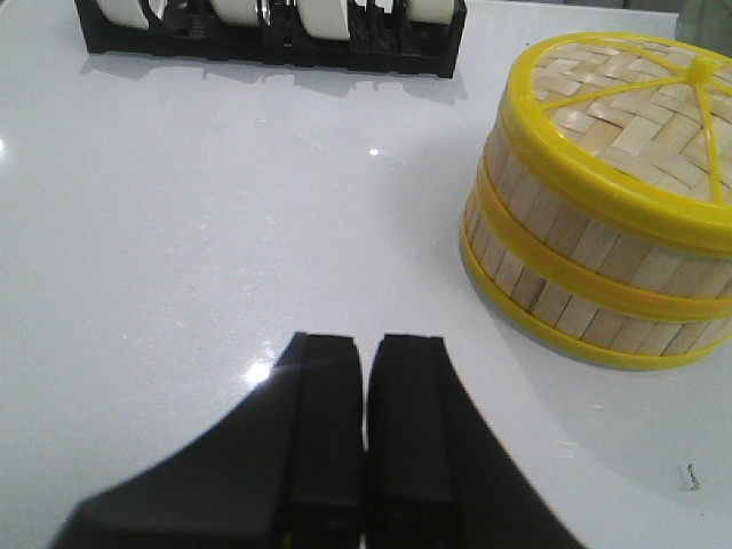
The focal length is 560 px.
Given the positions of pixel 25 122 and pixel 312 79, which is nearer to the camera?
pixel 25 122

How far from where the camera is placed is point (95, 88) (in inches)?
22.19

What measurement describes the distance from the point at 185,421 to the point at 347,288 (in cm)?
14.4

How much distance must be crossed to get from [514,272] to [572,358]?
2.84 inches

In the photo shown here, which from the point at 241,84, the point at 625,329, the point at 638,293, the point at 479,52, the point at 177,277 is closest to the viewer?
the point at 638,293

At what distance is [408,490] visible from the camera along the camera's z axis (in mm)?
71

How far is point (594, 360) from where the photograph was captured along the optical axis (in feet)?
1.266

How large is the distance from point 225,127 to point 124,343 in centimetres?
25.3

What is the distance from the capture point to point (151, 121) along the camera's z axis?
535 millimetres

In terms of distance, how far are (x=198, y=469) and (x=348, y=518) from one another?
0.020 m

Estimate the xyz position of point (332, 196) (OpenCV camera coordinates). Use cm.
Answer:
(-3.0, -4.6, 48.7)

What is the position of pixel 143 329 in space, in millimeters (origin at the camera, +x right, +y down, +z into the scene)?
(-147, 53, 371)

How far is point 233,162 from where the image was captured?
50.5cm

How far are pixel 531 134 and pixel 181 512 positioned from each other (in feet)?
1.031

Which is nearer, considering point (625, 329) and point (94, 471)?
point (94, 471)

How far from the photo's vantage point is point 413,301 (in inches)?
16.26

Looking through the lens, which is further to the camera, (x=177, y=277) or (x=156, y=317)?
(x=177, y=277)

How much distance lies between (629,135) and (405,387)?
0.935 ft

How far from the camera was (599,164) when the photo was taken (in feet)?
1.026

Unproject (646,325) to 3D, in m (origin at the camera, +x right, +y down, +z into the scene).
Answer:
(0.176, 0.048, 0.356)

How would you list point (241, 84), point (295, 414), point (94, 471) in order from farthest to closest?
point (241, 84)
point (94, 471)
point (295, 414)

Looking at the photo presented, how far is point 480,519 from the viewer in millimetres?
66

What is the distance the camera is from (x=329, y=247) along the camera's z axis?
44.4cm
